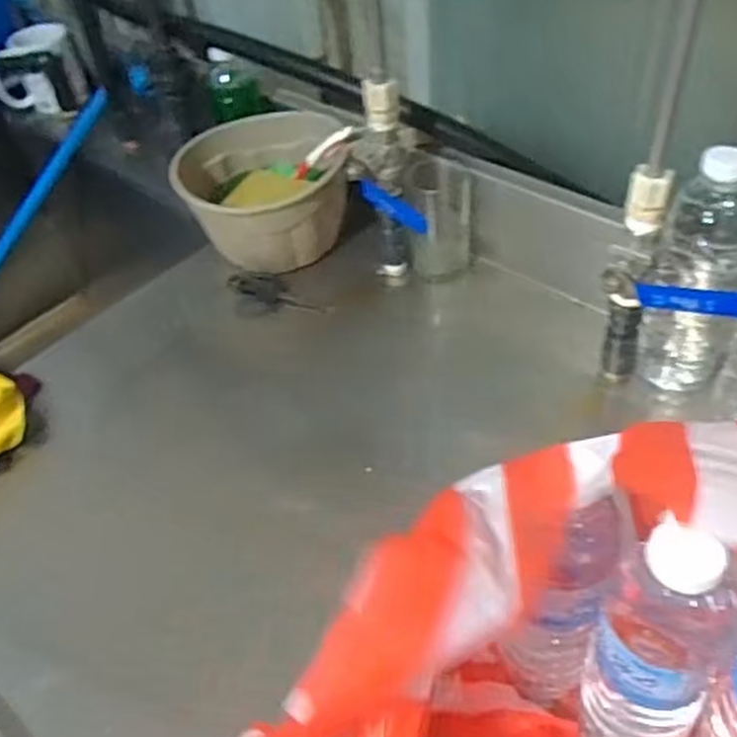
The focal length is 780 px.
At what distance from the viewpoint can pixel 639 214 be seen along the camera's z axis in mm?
544

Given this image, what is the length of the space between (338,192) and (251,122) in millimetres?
142

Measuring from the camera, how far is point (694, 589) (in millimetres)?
333

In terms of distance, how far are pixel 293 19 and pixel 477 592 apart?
76.6 centimetres

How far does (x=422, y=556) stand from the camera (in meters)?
0.306

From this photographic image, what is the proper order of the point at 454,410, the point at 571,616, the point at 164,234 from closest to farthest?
the point at 571,616, the point at 454,410, the point at 164,234

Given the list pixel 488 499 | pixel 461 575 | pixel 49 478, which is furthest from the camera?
pixel 49 478

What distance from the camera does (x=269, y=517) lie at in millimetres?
901

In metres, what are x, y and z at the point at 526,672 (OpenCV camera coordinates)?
(0.100, 0.193, 0.497)

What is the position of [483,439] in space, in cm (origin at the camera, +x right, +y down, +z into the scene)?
(13.3, 8.1, 89.4)

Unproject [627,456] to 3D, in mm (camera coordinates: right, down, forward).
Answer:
(113, 38, 337)

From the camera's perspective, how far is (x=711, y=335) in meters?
0.628

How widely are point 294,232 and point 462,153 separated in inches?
7.12

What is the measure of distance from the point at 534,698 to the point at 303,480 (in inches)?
19.00

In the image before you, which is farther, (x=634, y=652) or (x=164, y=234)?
(x=164, y=234)

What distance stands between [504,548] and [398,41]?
2.120 feet

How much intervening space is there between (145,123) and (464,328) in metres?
0.526

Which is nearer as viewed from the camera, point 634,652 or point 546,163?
point 634,652

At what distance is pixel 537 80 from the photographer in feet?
2.356

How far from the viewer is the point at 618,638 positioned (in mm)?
372

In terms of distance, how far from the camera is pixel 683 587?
33.4 centimetres

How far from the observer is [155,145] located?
41.33 inches

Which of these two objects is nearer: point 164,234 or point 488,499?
point 488,499
